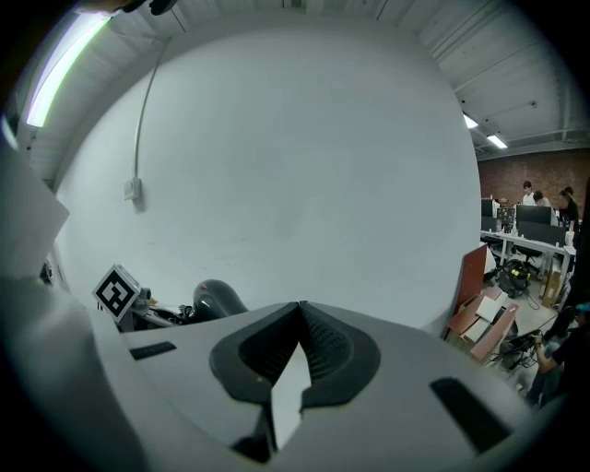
Quick one: depth of point (x=371, y=174)?
Options: 254 millimetres | 444 millimetres
444 millimetres
camera to point (x=335, y=180) distance pls
Options: 444 millimetres | 627 millimetres
444 millimetres
Depth of point (x=418, y=202) from the viewer?
Options: 228 millimetres | 467 millimetres
467 millimetres
Please tell me the depth of point (x=329, y=202) as seen from the camera.
Options: 826 millimetres | 455 millimetres
455 millimetres
Point (x=376, y=230) — depth?
Options: 478 millimetres | 2821 millimetres | 864 millimetres | 1561 millimetres
478 millimetres
In this picture, how far from the camera is point (x=252, y=284)?
Options: 290 millimetres | 825 millimetres | 489 millimetres | 172 millimetres
489 millimetres
